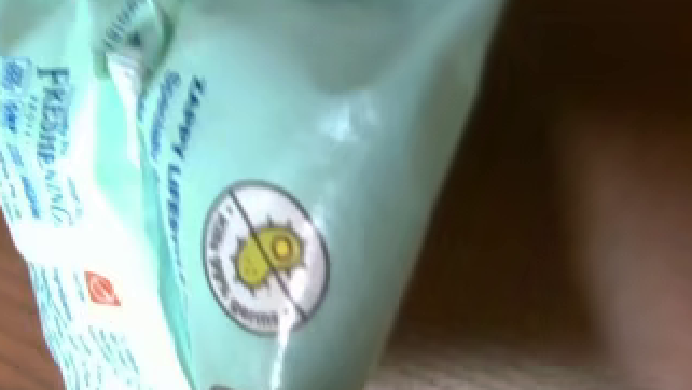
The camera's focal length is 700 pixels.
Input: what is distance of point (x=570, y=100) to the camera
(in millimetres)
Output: 137 millimetres
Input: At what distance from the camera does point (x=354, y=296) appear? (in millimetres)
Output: 73 millimetres
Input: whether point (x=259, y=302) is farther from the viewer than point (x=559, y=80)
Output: No
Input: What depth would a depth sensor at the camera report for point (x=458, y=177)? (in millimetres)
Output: 147 millimetres
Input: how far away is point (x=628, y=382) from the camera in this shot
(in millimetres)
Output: 142 millimetres
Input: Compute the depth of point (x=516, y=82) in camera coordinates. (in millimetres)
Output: 140 millimetres
